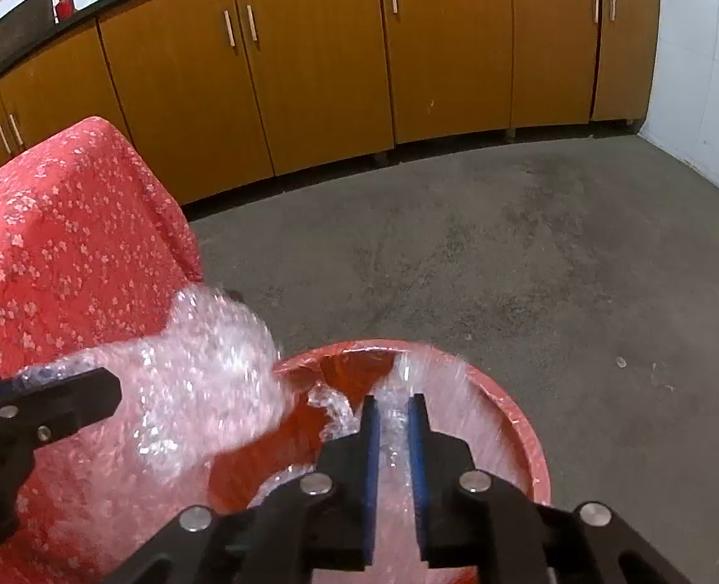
(1) I need to know which is nearer the camera, point (x=585, y=31) or point (x=579, y=276).
A: point (x=585, y=31) B: point (x=579, y=276)
Solution: B
(2) Is distance camera to point (x=307, y=277) smaller than 2000 mm?
A: Yes B: No
Solution: A
(3) I'd like the distance from the camera to point (x=690, y=534).
A: 480 mm B: 227 mm C: 330 mm
Solution: C
(4) Point (x=581, y=190) and point (x=690, y=534): distance?
A: 2353 mm B: 952 mm C: 605 mm D: 1496 mm
Solution: B
(5) Say which is more distant from the camera: point (x=669, y=270) or point (x=467, y=546).
A: point (x=467, y=546) B: point (x=669, y=270)
Solution: B
(6) Checking: how far is point (x=581, y=190) from my camera right now?
A: 537 mm B: 992 mm C: 3383 mm D: 1832 mm
Solution: B
